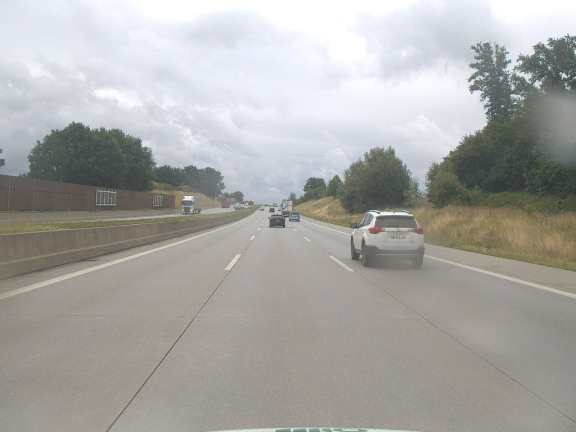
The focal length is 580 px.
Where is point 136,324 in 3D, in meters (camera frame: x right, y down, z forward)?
(-2.11, 1.44, 8.09)

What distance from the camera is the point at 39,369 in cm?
565

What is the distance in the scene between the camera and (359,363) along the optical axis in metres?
6.09

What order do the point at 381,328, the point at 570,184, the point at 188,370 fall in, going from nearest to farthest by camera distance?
the point at 188,370
the point at 381,328
the point at 570,184

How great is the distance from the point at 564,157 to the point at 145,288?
201ft

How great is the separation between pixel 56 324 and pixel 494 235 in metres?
30.2

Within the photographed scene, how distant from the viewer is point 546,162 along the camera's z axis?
210 feet

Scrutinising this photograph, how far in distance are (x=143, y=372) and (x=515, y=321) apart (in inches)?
224

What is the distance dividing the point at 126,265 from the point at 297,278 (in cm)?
582

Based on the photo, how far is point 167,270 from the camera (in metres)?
15.7

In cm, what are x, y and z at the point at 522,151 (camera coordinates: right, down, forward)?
(3028, -795, 7471)

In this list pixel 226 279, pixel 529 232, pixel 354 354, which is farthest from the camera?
pixel 529 232

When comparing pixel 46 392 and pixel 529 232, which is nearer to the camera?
pixel 46 392

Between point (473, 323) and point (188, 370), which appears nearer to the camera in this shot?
point (188, 370)

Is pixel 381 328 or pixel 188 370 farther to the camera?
pixel 381 328

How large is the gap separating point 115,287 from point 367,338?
6.59 meters

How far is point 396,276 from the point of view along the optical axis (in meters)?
15.0

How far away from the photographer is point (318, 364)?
604 cm

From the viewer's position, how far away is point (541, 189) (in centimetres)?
6406

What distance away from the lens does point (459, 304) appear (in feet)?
33.9

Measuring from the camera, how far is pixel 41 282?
12585 mm

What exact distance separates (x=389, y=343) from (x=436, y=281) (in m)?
7.18

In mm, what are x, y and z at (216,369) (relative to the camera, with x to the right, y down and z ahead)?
(-704, 1447, 5765)
